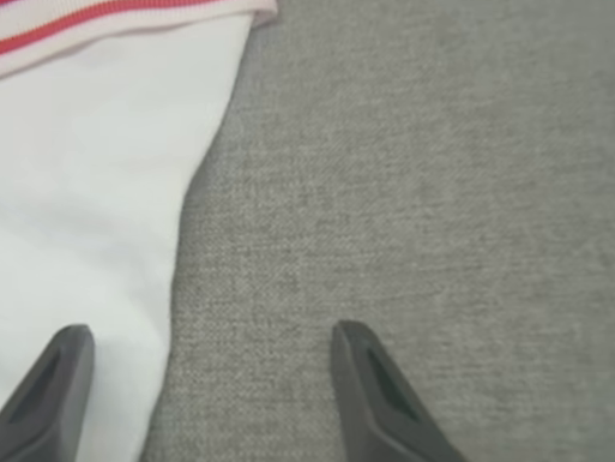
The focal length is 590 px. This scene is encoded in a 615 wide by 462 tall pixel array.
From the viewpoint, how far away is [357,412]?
0.09 m

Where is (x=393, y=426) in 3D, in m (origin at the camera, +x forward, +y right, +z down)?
(0.081, 0.011, 0.026)

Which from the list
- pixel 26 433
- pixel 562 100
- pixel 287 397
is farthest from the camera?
pixel 562 100

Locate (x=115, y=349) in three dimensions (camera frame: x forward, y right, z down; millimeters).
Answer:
(101, -34, 21)

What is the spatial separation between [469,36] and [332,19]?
1.14 inches

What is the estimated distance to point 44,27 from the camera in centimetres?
13.5

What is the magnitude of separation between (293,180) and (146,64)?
1.77 inches

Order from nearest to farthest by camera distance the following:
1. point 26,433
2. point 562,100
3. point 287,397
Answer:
point 26,433 < point 287,397 < point 562,100

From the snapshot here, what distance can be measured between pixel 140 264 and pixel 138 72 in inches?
1.91

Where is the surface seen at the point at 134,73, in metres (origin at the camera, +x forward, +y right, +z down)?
(0.131, -0.038, -0.035)

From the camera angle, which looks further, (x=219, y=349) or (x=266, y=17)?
(x=266, y=17)

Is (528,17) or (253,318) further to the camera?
(528,17)

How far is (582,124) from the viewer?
115mm

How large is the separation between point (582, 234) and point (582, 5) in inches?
2.01

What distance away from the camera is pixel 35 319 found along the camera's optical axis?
0.343 ft

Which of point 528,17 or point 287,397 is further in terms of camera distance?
point 528,17

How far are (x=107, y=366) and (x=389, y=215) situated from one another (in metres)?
0.06

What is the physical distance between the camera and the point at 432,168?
115 mm

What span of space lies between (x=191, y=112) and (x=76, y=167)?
27 mm

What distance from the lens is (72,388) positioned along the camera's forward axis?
84 millimetres

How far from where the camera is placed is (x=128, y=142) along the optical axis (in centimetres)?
12.1

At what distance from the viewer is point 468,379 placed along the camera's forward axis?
0.10 meters

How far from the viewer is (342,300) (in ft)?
0.34
